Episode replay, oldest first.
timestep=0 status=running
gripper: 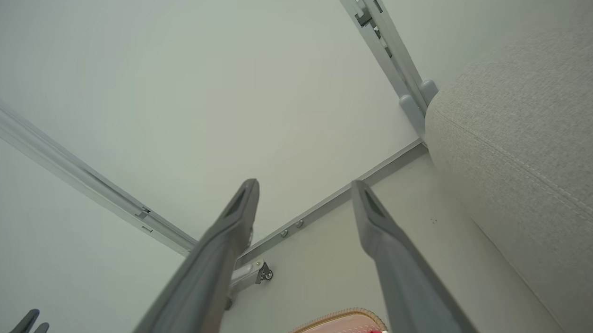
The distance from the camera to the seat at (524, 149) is 22.5 centimeters.
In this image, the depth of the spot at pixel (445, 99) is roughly 36.9 centimeters.
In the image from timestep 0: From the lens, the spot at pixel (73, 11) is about 53.0 centimeters away.
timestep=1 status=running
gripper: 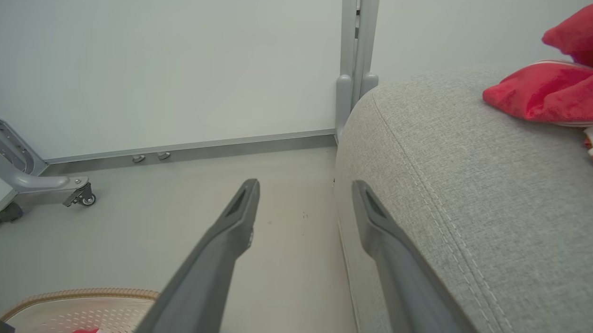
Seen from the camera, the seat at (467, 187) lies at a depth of 15.9 centimeters.
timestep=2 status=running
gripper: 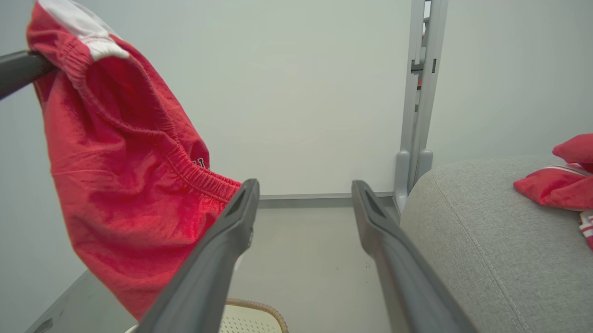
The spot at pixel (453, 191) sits 35.9 centimeters from the camera.
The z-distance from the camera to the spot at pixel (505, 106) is 59.0 centimeters.
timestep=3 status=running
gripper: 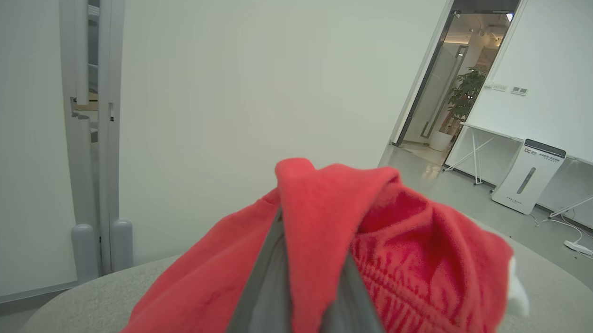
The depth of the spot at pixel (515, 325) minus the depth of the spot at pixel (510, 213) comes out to -171.1 centimeters.
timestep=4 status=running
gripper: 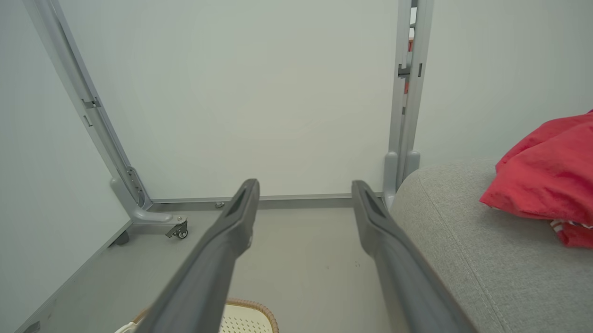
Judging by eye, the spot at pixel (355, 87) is 63.9 centimeters from the camera.
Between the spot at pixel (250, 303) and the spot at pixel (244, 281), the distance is 22.1 centimeters.
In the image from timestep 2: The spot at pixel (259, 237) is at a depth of 76.5 centimeters.
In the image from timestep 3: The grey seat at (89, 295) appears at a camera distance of 24.0 centimeters.
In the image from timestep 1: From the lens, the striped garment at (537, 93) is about 16.6 centimeters away.
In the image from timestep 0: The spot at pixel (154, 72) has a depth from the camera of 61.6 centimeters.
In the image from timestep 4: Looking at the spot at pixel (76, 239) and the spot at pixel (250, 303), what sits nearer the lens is the spot at pixel (250, 303).
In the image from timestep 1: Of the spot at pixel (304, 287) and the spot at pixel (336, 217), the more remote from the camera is the spot at pixel (336, 217).
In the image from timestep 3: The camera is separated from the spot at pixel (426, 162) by 324.6 centimeters.
